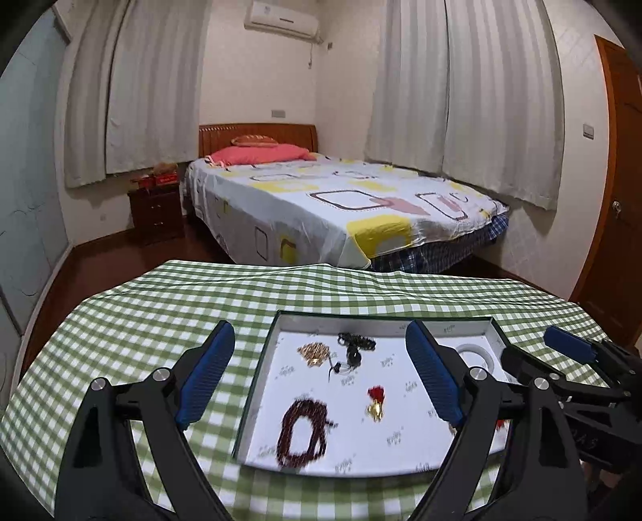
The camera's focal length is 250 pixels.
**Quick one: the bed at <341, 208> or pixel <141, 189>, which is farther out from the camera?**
pixel <141, 189>

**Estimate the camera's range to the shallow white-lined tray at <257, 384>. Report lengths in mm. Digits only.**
222

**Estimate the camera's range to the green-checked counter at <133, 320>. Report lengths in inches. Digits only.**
12.1

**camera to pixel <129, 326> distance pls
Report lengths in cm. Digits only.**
29.4

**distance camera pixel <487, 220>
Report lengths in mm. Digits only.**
1076

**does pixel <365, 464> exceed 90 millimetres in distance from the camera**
Yes.

